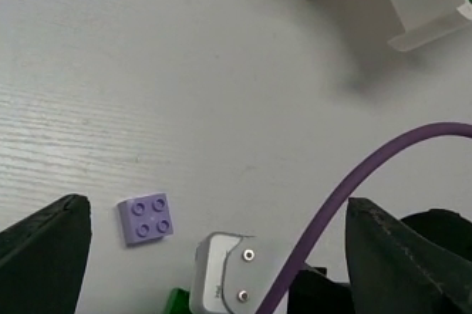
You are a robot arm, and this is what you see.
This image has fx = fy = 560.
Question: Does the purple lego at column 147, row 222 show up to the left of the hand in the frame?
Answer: Yep.

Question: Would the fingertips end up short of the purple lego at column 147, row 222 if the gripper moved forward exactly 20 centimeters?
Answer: Nope.

